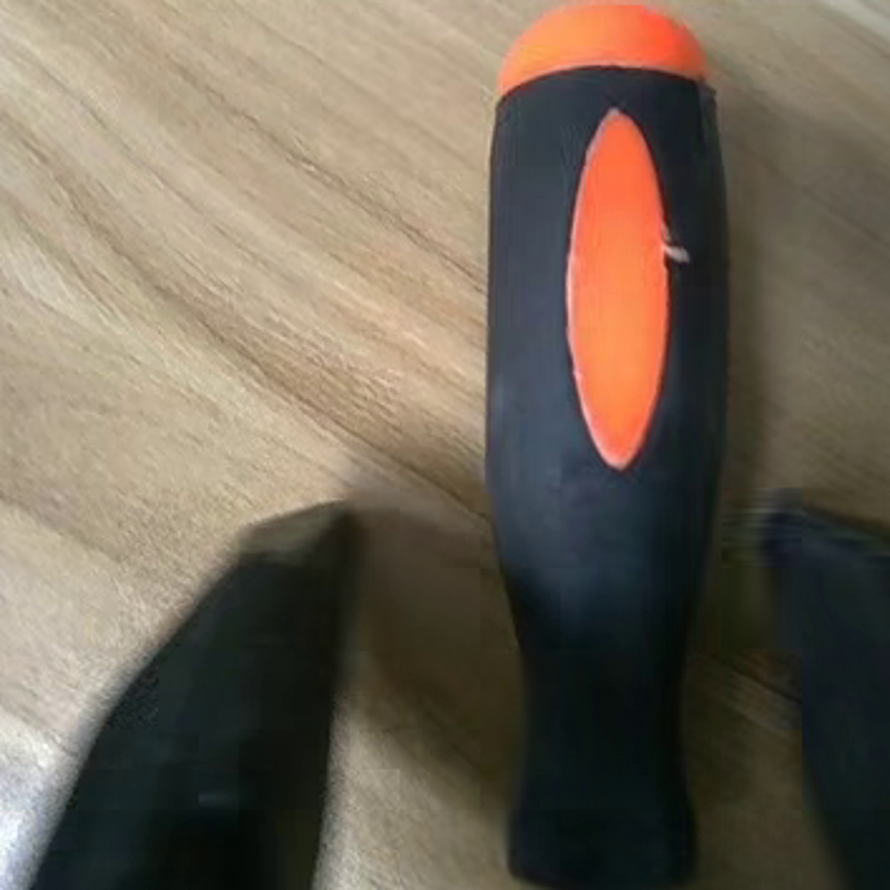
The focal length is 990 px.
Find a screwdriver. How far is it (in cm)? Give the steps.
Position in the image: (607, 476)
Edge pixels: (486, 453), (725, 453)
Size in pixels = 725 - 486 = 239 px
True size ≈ 2.3 cm
Depth = focal length × true size / size in pixels = 990 × 2.3 / 239 = 9.5 cm
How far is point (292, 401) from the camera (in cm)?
11.0
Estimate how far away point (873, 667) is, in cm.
8.0
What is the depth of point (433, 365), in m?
0.111
